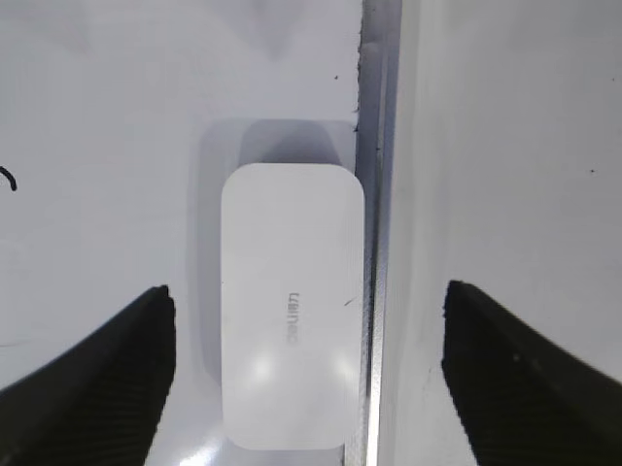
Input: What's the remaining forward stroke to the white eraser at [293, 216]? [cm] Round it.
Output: 9
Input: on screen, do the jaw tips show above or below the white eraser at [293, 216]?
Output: below
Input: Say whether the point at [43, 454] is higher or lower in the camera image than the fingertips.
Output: lower
